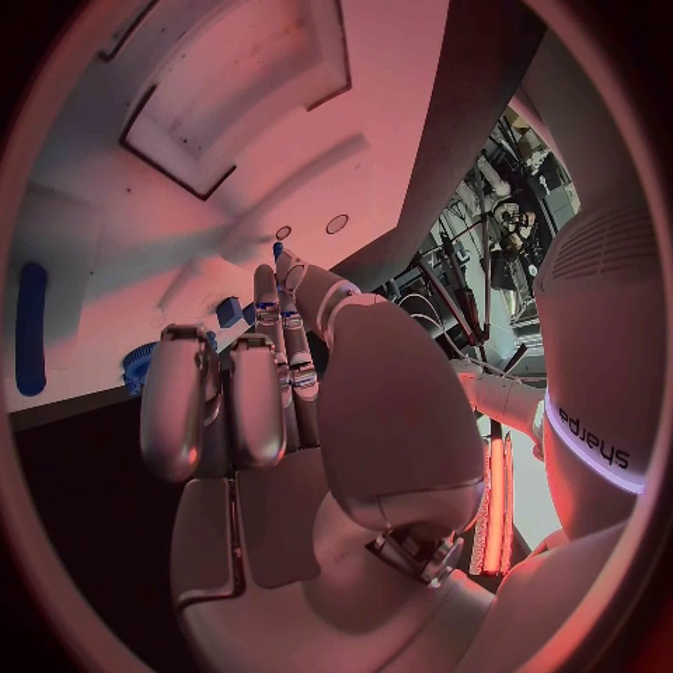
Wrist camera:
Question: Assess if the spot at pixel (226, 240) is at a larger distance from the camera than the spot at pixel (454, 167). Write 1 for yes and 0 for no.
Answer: 0

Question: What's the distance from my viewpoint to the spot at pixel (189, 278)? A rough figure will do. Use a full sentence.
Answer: From where the picture was taken, the spot at pixel (189, 278) is about 4 inches away.

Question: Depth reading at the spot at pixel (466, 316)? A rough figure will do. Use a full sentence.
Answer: The photo places the spot at pixel (466, 316) at a depth of 24 inches.

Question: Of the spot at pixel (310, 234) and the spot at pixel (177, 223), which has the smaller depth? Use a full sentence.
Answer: For the spot at pixel (310, 234) versus the spot at pixel (177, 223), closer to the camera is the spot at pixel (177, 223).

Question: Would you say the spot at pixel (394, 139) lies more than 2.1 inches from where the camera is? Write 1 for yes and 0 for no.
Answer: 1

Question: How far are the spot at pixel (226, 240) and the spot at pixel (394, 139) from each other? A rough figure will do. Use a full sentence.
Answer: The real-world distance between the spot at pixel (226, 240) and the spot at pixel (394, 139) is approximately 5 inches.

